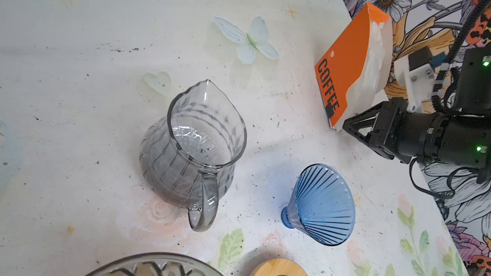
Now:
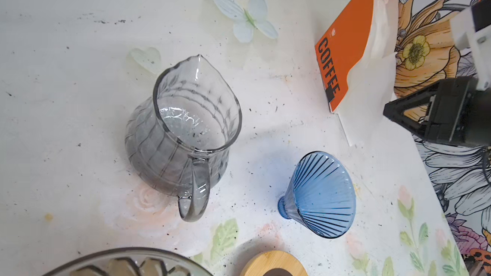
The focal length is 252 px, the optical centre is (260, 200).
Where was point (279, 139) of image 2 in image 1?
[281, 153]
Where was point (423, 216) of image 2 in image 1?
[423, 224]
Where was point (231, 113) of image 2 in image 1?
[237, 131]
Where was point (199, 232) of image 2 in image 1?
[208, 241]
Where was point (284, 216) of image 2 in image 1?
[287, 225]
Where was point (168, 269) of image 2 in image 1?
[186, 272]
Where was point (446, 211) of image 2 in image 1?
[446, 219]
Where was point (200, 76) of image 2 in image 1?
[208, 98]
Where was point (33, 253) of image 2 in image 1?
[56, 262]
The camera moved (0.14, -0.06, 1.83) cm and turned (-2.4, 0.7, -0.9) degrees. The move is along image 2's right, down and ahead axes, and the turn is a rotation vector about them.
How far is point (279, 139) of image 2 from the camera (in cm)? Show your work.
Match in image 1: (281, 153)
Lens distortion: small
Corrected for the turn = (281, 153) rotated by (2.4, -0.7, 0.9) degrees = (279, 142)
Disparity in y = 142 - 139 = 3 px, too small to triangulate
Depth ≈ 37.5 cm
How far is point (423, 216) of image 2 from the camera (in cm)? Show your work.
Match in image 1: (423, 224)
Lens distortion: small
Corrected for the turn = (423, 224) rotated by (2.4, -0.7, 0.9) degrees = (418, 216)
Disparity in x = 418 - 423 = -5 px, too small to triangulate
Depth ≈ 52.5 cm
